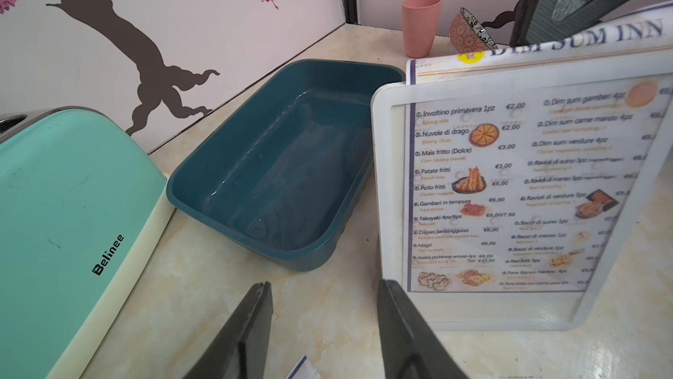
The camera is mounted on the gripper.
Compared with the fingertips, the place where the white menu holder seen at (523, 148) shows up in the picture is higher.
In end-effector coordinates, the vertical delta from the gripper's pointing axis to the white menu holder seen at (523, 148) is 2.3 cm up.
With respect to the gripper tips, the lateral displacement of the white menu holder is 11.7 cm to the right.
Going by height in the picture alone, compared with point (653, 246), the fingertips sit lower.
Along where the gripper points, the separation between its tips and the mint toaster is 14.0 cm.
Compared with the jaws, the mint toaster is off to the left.
